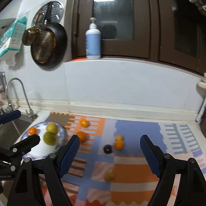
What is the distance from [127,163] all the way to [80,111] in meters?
0.321

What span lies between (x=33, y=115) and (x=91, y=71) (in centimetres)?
40.2

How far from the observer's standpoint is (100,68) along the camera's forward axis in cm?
37.0

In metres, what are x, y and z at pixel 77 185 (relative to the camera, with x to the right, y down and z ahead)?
(-0.073, 0.209, 0.180)

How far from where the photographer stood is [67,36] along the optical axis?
0.314 metres

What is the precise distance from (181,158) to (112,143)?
261mm

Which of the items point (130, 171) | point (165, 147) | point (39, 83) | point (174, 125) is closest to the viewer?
point (130, 171)

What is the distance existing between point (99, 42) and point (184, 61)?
0.412 m

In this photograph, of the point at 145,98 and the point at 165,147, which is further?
the point at 145,98

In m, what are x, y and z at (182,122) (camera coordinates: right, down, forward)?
(0.405, 0.096, 0.370)

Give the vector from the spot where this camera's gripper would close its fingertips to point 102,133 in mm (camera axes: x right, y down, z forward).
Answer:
(-14, 69, 228)

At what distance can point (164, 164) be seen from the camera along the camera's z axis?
5.6cm

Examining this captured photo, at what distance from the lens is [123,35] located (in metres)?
0.352

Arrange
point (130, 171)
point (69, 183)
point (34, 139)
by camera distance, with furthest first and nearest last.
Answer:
point (130, 171) > point (69, 183) > point (34, 139)

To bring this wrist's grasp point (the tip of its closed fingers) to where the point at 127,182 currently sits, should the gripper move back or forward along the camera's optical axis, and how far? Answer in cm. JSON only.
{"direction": "forward", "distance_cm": 5.8}

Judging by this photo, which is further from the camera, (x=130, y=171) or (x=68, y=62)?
(x=68, y=62)

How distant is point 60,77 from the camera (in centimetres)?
41.6

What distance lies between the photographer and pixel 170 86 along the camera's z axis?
0.343 meters

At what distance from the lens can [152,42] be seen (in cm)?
32.8

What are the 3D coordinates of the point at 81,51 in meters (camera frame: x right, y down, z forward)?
(-0.104, -0.243, 0.409)

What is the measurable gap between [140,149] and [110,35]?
0.477m

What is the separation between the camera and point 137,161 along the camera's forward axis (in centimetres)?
24.1

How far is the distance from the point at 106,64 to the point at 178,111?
412 millimetres

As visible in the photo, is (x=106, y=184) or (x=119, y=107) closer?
(x=106, y=184)

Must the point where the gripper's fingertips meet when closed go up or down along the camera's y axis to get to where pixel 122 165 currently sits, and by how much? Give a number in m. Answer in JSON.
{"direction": "down", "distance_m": 0.134}

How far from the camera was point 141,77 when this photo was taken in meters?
0.357

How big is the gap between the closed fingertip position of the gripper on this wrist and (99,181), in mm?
172
